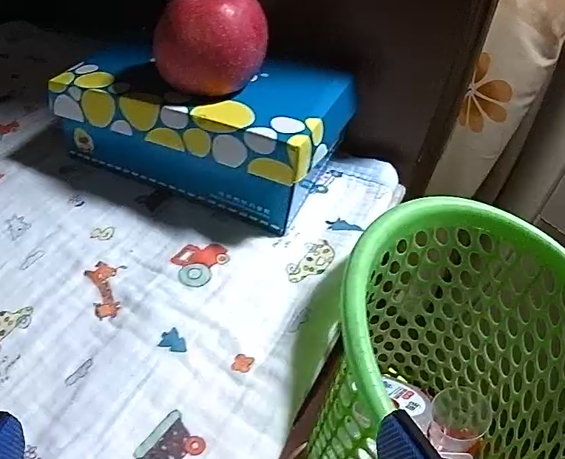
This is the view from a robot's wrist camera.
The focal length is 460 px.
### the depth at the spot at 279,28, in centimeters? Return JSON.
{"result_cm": 41.4}

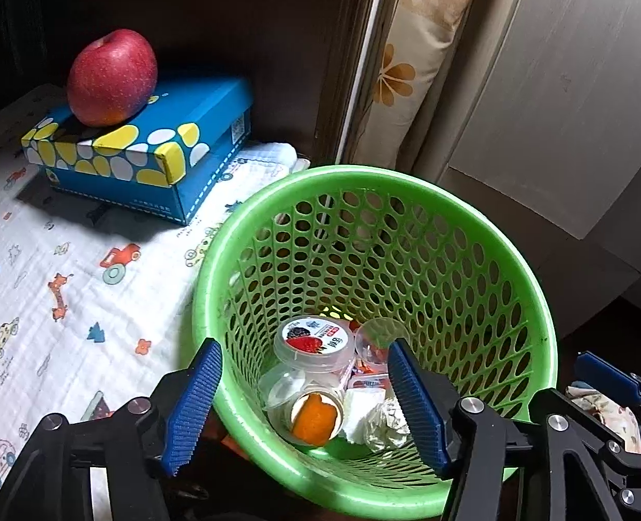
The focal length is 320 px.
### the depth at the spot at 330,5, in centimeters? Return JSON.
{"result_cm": 22.3}

